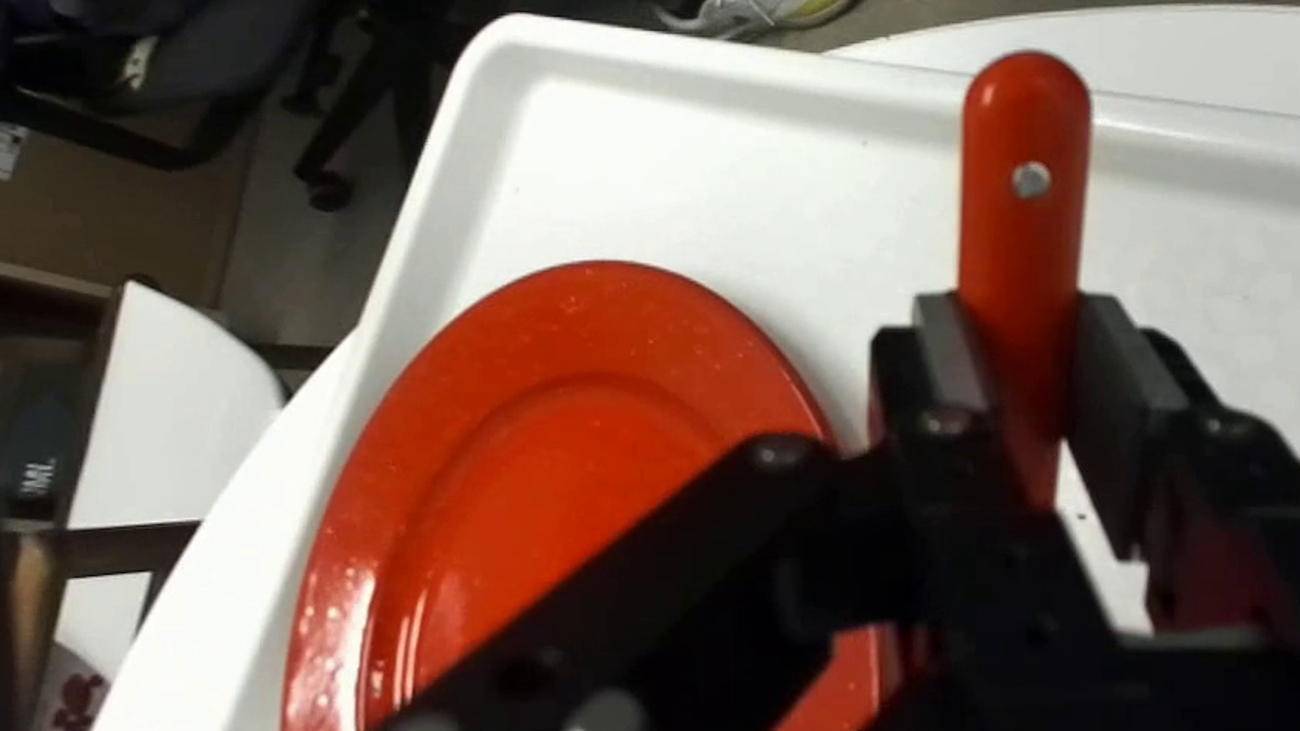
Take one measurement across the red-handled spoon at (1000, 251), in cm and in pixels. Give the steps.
Physical size ≈ 1.6 cm
Endpoints: (958, 249), (1079, 256)
Size in pixels = √((1079 - 958)² + (256 - 249)²) = 121 px
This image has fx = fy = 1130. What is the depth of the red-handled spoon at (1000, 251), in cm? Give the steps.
Distance from the camera = focal length · physical size / size in pixels = 1130 · 1.6 / 121 = 14.9 cm
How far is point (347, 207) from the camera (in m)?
1.749
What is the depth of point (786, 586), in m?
0.109
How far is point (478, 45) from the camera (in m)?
0.447
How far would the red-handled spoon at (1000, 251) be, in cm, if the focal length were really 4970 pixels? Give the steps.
Distance from the camera = focal length · physical size / size in pixels = 4970 · 1.6 / 121 = 65.7 cm
